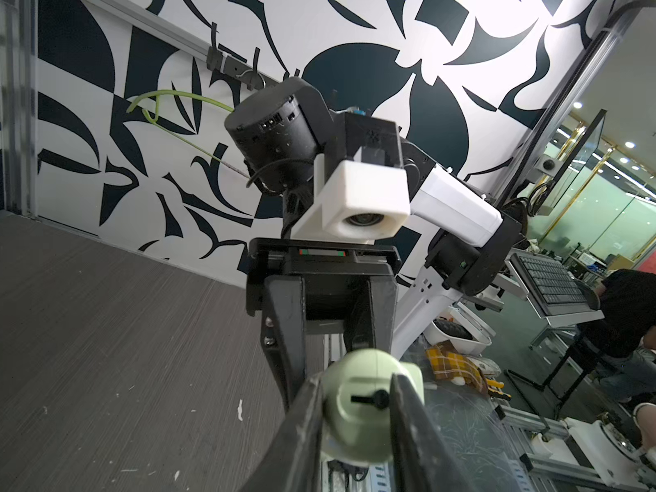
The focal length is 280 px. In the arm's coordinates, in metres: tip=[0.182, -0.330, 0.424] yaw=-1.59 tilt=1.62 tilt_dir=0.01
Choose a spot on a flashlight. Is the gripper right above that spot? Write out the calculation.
Flashlight: pixel (359, 429)
Going straight down, the gripper lands at: (349, 396)
Gap right in the picture ≈ 0.006 m
Gap up in the picture ≈ -0.006 m
Picture right, in the arm's axes = (cos(yaw), sin(yaw)) = (cos(-1.59), sin(-1.59)) = (-0.019, -1.000)
Picture up, in the arm's axes = (-sin(yaw), cos(yaw)) = (1.000, -0.019)
Move = gap right × picture right + gap up × picture up = 0.006 × (-0.019, -1.000) + (-0.006) × (1.000, -0.019) = (-0.006, -0.006) m
Target = tip + move = (0.182, -0.330) + (-0.006, -0.006) = (0.176, -0.336) m
Distance to move = √((-0.006)² + (-0.006)²) = 0.008 m
Lined up (within 0.02 m)? 0.008 < 0.02, so yes
